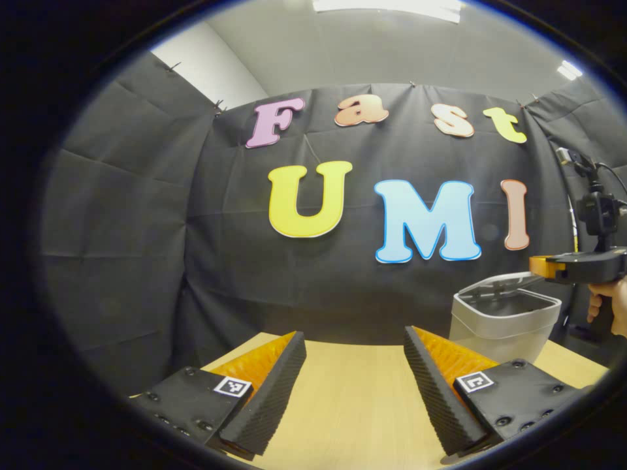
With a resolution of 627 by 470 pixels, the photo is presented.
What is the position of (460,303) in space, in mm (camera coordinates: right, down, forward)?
(353, 196, 394)

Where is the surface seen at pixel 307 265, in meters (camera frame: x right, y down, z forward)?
(-0.027, 0.138, 0.831)

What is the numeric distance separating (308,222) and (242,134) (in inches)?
30.45

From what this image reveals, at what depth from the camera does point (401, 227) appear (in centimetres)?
74.3

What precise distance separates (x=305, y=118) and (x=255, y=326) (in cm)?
122.6

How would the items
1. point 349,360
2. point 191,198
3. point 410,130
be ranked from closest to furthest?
point 349,360, point 410,130, point 191,198

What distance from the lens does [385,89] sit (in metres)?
0.859

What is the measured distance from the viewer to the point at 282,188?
90.3cm

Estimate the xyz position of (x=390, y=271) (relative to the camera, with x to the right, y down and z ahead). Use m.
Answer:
(0.286, 0.159, 0.736)

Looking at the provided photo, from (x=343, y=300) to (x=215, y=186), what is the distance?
92.5 centimetres

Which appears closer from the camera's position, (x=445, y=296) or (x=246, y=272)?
(x=445, y=296)

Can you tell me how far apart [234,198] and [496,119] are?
1.529 m

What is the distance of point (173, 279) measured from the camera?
911 mm

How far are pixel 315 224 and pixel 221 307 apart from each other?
0.683m

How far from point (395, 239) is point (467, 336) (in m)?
0.496

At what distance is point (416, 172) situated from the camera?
2.519ft

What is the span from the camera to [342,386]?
44.8cm

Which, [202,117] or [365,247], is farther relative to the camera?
[202,117]

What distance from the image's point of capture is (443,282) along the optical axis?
2.196 feet

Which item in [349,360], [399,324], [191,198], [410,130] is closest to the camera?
[349,360]

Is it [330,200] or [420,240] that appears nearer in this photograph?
[420,240]

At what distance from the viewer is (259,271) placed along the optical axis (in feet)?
2.920

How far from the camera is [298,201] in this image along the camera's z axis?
88.7 centimetres
